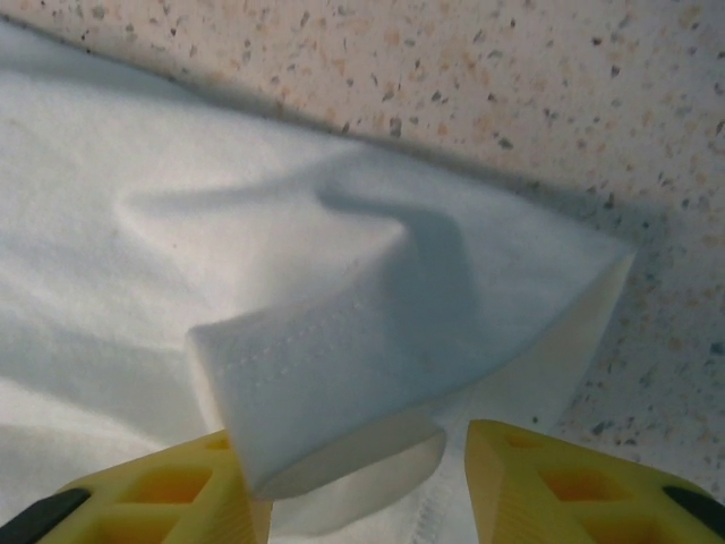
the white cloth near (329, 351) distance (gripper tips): 1.2 in
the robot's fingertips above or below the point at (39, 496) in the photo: above
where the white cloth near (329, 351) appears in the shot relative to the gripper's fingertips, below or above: above
